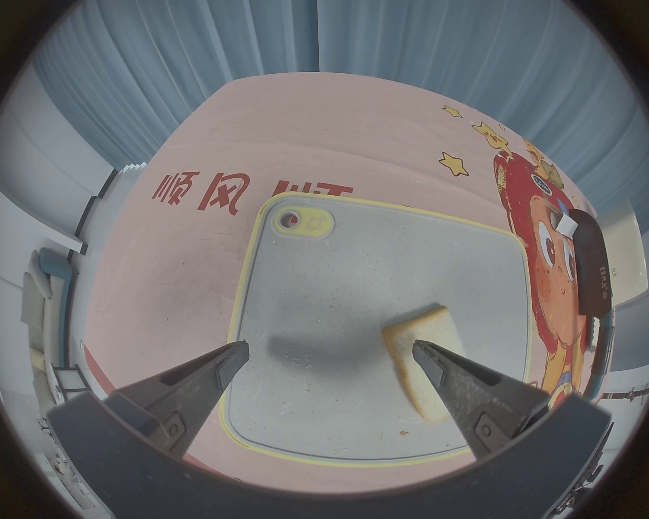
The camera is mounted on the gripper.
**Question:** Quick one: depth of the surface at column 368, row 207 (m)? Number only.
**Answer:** 0.136

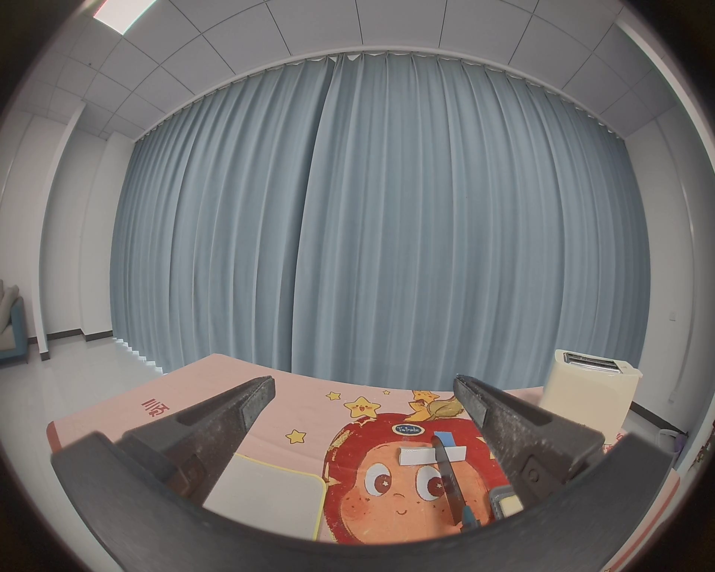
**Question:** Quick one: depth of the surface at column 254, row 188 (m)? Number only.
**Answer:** 1.081

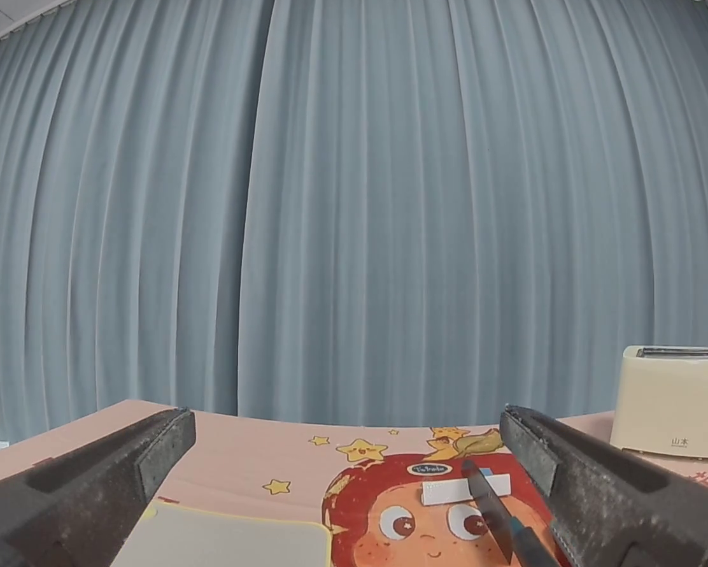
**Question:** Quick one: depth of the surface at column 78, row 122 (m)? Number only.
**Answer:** 1.228

